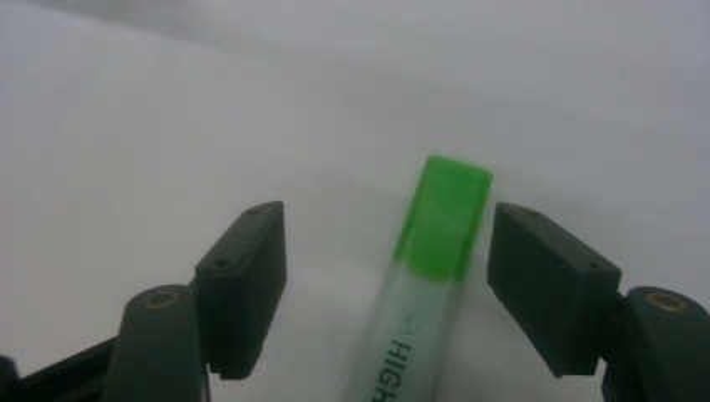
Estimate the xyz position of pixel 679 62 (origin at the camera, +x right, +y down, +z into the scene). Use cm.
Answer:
(12.4, -5.3, 13.8)

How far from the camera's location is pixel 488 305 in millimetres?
122

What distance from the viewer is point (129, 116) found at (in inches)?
6.26

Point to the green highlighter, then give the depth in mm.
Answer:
[427, 277], 112 mm

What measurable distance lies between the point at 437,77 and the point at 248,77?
81mm

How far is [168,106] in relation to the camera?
0.158 metres

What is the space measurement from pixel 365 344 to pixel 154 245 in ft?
0.294

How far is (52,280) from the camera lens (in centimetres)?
14.2

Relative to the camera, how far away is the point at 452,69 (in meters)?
0.148

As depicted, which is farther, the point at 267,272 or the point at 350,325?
the point at 350,325

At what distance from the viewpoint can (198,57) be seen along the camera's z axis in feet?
0.537

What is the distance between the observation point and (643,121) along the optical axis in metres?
0.133

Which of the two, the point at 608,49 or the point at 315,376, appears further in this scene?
the point at 608,49

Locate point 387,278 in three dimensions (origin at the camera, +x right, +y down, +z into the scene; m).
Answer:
(0.011, 0.026, 0.123)

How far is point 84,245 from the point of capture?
14.4 cm

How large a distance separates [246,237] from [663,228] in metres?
0.135

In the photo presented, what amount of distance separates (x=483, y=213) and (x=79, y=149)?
0.170 metres
